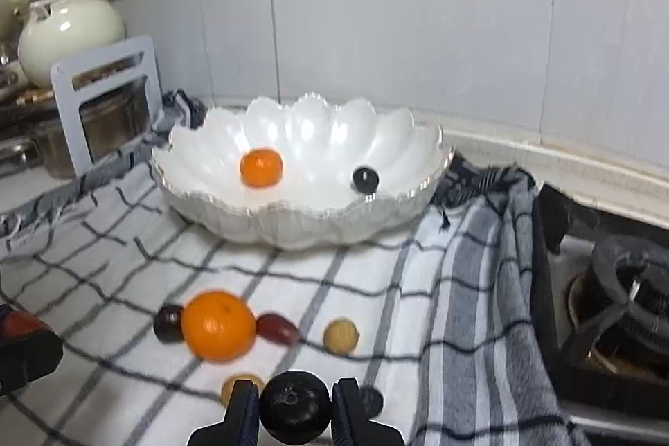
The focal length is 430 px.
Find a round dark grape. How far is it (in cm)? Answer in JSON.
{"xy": [296, 408], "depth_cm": 11.5}
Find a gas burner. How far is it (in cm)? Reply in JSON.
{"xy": [642, 298], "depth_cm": 22.5}
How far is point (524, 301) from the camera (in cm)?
23.4
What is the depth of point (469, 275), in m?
0.305
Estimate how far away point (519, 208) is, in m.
0.312
